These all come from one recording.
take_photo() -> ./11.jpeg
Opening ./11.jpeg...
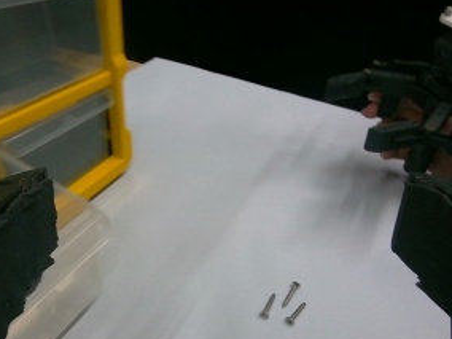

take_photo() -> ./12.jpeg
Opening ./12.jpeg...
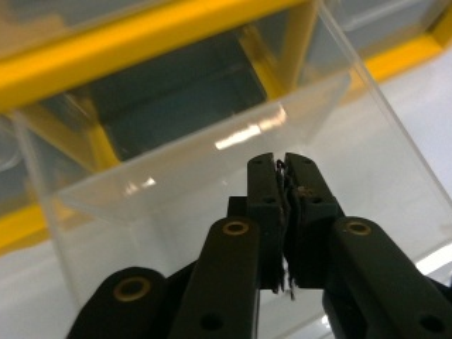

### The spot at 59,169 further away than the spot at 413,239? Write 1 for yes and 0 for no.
0

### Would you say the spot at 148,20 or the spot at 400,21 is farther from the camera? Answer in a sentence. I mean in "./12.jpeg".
The spot at 400,21 lies farther out.

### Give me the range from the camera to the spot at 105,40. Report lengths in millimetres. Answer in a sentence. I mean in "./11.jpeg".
The depth is 290mm.

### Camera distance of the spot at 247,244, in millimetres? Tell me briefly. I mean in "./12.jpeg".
69mm or so.

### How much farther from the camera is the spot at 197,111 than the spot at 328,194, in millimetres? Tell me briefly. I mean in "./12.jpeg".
120mm more distance.

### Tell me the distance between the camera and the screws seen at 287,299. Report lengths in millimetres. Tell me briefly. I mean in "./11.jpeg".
281mm.

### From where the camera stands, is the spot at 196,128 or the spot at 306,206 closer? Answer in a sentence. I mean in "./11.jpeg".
Pretty sure it's the spot at 306,206.

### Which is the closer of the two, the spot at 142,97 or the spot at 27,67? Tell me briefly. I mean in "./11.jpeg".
Going with the spot at 27,67.

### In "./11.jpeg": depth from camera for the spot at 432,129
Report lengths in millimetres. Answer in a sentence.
I'd estimate 301mm.

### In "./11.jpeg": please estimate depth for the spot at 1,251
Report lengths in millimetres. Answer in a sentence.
I'd say 63mm.

